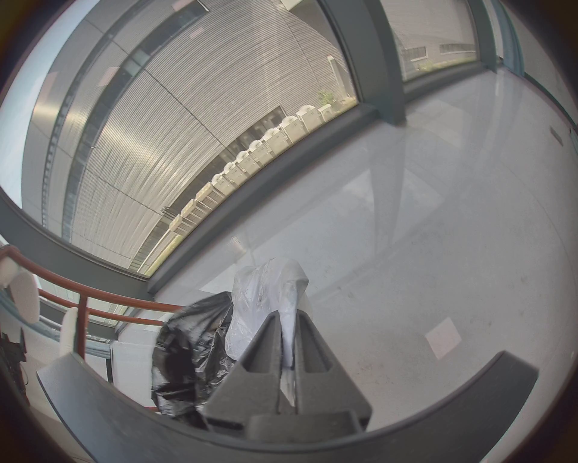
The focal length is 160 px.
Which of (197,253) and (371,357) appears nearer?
(371,357)

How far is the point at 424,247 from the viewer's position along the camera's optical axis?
262 mm

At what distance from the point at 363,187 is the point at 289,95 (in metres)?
0.377

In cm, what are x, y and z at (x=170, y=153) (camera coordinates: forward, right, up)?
(39.9, -38.1, 25.5)

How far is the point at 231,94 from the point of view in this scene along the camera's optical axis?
0.352 metres

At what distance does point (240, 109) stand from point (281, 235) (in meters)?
0.411

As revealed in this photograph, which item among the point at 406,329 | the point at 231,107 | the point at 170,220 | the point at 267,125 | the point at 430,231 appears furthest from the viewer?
the point at 170,220

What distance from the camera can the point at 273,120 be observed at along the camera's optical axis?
453mm

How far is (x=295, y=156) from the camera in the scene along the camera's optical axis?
0.499 metres

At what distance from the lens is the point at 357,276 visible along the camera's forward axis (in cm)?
31.2

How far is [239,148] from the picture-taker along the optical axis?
482 millimetres

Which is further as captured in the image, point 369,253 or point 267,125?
point 267,125

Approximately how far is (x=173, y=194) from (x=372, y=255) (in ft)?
2.193

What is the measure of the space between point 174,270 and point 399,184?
94.8 cm

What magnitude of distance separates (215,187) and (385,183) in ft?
1.851

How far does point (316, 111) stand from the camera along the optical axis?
18.41 inches

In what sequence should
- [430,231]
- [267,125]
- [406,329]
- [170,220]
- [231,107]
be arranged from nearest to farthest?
[406,329]
[430,231]
[231,107]
[267,125]
[170,220]

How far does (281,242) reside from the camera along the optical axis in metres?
0.448

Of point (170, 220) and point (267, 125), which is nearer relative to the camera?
point (267, 125)

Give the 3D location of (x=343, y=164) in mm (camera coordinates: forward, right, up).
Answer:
(457, 174, 213)

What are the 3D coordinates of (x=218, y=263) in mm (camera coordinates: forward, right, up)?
(546, -259, -116)

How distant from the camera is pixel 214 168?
49.9cm

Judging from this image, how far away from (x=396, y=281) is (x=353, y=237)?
136 mm
